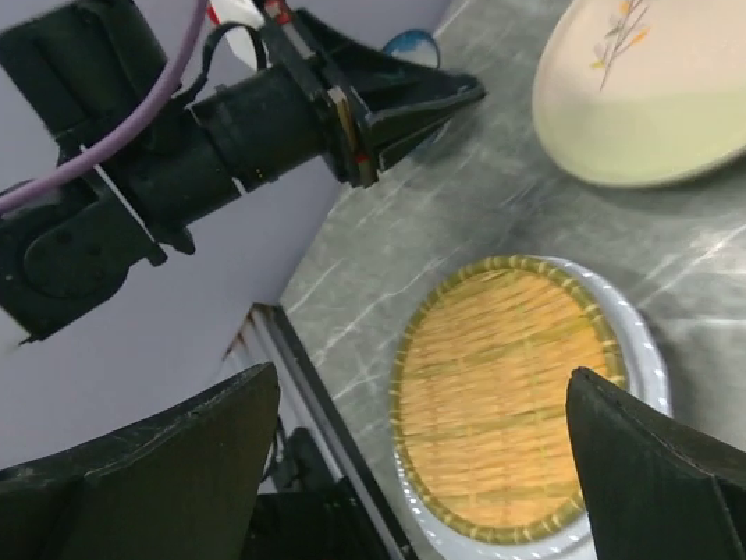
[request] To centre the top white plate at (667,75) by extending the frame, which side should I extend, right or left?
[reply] right
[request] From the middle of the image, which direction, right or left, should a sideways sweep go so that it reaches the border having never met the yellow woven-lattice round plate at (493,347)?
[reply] left
